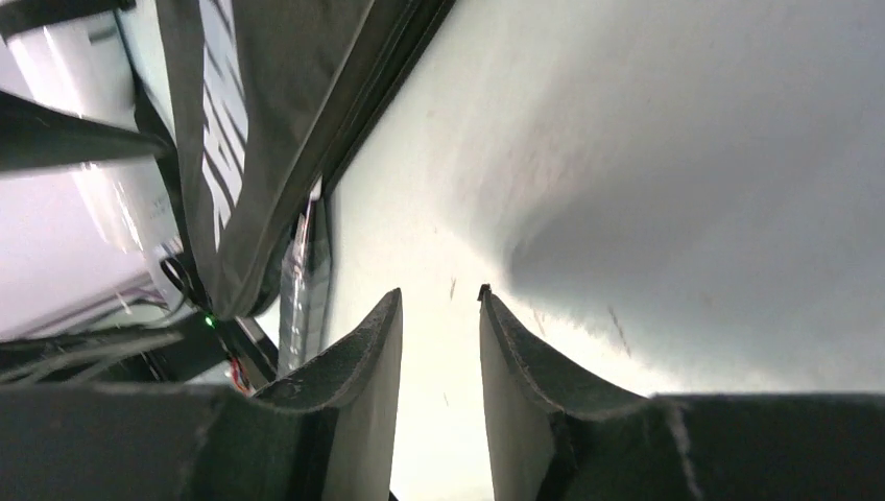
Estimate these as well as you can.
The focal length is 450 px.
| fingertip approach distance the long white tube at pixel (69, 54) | 22.7cm |
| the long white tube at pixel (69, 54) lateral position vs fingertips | 26.6cm to the left |
